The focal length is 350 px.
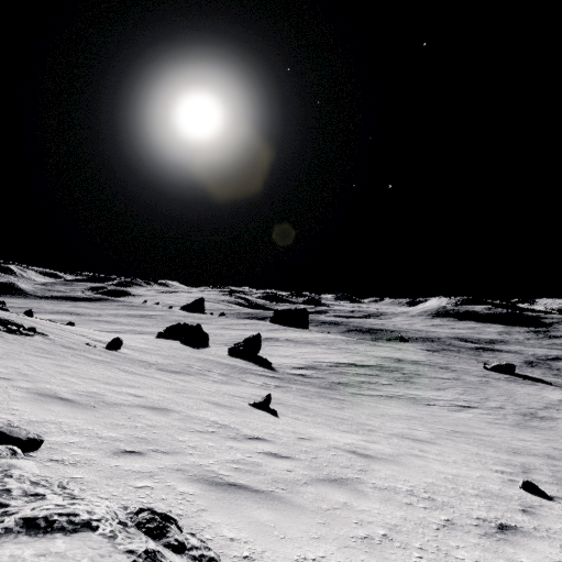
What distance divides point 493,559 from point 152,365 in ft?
48.2

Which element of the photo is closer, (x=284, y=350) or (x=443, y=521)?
(x=443, y=521)

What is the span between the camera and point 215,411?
8632 mm

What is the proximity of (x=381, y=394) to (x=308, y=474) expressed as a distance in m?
16.7

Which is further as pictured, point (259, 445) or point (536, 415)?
point (536, 415)

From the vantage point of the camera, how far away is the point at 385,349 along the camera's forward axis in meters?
51.1

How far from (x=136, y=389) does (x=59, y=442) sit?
4863mm

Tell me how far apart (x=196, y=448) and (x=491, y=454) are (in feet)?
30.4

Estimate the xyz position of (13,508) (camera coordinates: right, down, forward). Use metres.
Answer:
(-1.45, 1.25, 2.09)

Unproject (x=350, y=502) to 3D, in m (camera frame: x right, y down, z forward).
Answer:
(0.86, 2.70, 4.34)

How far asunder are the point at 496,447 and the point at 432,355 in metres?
40.0

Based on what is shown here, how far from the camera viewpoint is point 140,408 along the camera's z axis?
284 inches

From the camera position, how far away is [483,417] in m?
17.2

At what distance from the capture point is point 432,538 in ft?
12.1

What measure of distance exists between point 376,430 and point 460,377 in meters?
23.1

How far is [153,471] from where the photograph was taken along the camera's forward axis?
4.04 metres

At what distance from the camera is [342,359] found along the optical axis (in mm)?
35120

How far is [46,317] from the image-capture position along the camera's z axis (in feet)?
240

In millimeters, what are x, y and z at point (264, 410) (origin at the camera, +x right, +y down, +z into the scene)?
(-436, 3837, 10538)

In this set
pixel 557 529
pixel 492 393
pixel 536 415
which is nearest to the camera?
pixel 557 529

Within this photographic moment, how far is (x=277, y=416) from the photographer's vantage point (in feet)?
33.2

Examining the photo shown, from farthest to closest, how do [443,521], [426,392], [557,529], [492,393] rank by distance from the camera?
1. [492,393]
2. [426,392]
3. [557,529]
4. [443,521]
